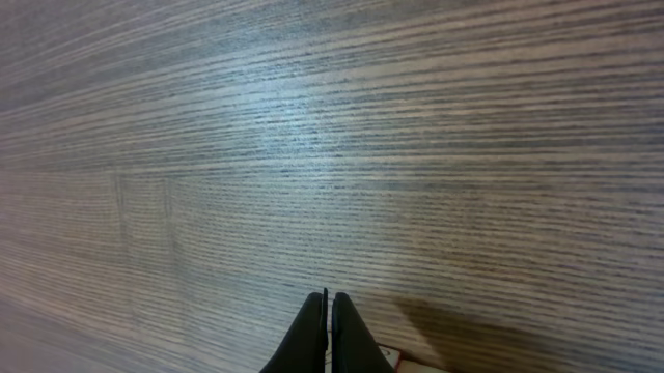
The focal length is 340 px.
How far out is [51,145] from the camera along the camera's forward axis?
0.20 meters

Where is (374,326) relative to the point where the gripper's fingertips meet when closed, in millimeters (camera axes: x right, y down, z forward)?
(17, 17, 28)

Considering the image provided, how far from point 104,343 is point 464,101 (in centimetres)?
23.7

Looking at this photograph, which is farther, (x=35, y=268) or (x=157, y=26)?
(x=35, y=268)

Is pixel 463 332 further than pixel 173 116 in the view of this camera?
No

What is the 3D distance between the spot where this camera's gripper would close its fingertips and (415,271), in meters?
0.04

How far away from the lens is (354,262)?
0.404ft

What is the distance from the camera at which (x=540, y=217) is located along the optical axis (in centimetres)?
9.6

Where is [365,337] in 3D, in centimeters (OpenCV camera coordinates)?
(0.7, 3.0, 6.7)

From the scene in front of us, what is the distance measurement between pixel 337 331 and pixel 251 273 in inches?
3.25

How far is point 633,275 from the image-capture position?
3.50 inches

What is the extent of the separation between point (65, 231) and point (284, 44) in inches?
7.21

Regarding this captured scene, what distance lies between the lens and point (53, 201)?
0.671ft

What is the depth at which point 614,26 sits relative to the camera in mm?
84

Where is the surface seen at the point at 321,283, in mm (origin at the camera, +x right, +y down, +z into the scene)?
(-3, 38, 131)

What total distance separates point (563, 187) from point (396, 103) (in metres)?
0.05

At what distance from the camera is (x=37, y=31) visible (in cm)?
18.7

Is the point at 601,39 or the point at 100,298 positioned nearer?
the point at 601,39

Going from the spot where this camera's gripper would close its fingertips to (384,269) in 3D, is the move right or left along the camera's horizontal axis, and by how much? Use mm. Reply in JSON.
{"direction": "right", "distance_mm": 20}

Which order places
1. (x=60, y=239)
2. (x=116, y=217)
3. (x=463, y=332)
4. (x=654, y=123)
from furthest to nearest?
(x=60, y=239), (x=116, y=217), (x=463, y=332), (x=654, y=123)

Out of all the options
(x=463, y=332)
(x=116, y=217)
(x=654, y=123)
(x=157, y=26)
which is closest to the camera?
(x=654, y=123)

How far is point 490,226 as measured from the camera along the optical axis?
10.2 cm

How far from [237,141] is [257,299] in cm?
6.9

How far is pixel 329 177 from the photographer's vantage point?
12.3 cm

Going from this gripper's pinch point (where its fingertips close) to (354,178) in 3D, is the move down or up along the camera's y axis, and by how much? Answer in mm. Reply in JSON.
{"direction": "up", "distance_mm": 37}

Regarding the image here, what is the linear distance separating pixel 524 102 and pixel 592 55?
1.8cm

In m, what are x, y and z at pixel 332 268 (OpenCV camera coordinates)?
(0.001, 0.032, 0.127)
